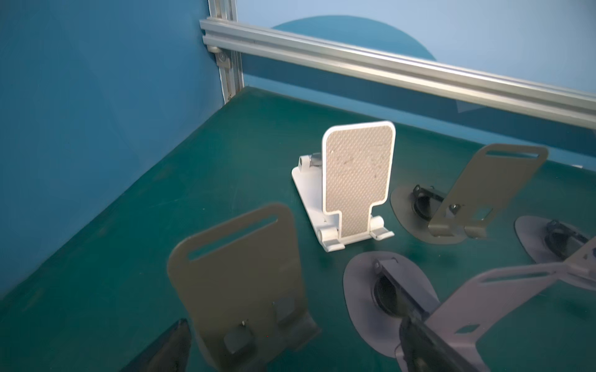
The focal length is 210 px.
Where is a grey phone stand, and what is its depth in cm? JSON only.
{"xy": [239, 287], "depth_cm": 10.2}
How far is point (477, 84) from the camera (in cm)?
27.4
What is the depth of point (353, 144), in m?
0.166
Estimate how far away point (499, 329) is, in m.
0.171
